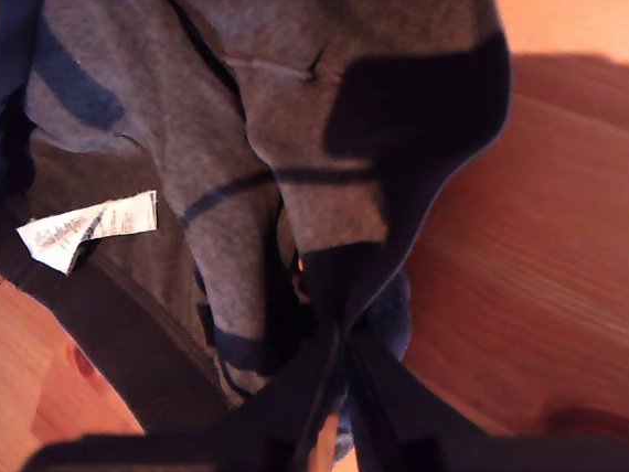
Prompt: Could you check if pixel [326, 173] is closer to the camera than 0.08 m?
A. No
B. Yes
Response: A

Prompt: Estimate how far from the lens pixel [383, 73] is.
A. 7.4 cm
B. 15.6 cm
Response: B

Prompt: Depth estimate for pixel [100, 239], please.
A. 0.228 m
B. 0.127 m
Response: A

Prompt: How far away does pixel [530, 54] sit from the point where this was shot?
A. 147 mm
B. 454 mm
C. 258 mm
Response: A

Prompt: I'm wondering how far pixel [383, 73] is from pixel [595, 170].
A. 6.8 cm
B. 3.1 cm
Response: A

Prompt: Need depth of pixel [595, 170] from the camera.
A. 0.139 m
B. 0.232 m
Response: A

